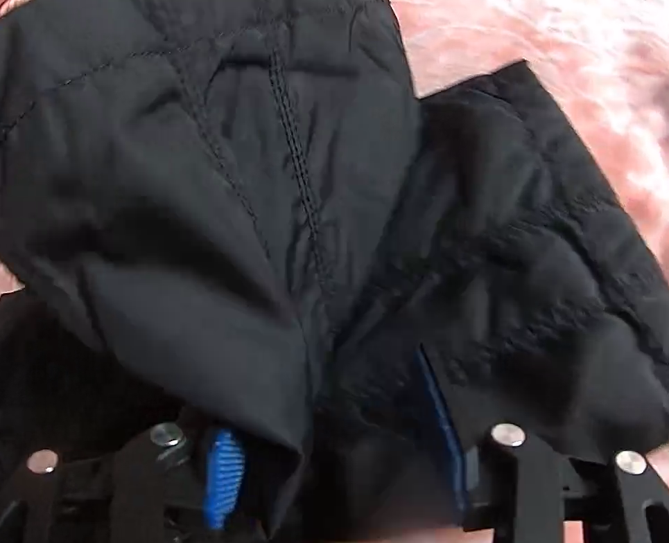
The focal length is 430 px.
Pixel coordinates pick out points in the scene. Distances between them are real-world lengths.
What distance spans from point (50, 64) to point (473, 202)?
0.460 ft

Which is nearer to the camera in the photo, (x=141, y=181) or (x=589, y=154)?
(x=141, y=181)

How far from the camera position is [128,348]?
83 mm

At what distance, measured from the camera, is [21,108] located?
6.9 cm

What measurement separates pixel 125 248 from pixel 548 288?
0.123 meters

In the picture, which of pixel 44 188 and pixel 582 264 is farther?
pixel 582 264

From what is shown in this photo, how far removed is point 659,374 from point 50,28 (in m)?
0.191

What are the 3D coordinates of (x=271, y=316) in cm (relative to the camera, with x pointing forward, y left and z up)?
(10.8, 1.6, -1.1)

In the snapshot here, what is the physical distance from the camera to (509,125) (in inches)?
6.23

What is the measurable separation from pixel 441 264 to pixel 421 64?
0.148 m

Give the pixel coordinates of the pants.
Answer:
(225, 158)

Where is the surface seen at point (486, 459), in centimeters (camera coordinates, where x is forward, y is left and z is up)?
(7.3, -2.9, -3.6)

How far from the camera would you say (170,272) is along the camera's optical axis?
92 mm

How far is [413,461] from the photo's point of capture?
0.421 ft

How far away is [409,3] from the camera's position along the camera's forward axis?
26.2 cm

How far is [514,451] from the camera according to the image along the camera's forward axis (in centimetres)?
7.0

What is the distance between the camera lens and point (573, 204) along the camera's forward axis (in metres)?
0.136
